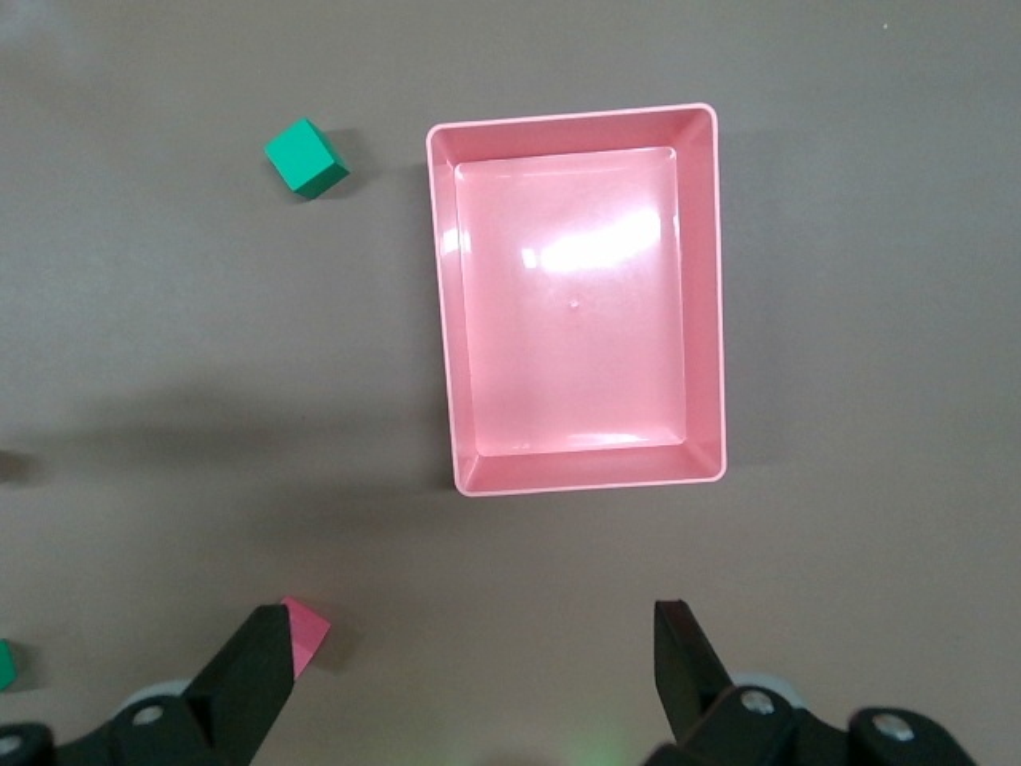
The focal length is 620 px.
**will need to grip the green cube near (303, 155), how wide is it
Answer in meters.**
0.055 m

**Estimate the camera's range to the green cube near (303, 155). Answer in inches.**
Depth: 22.1 in.

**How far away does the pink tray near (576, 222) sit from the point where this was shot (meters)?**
0.608 m, roughly.

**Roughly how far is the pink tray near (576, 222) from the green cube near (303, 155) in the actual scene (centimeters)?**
The distance is about 26.3 cm.

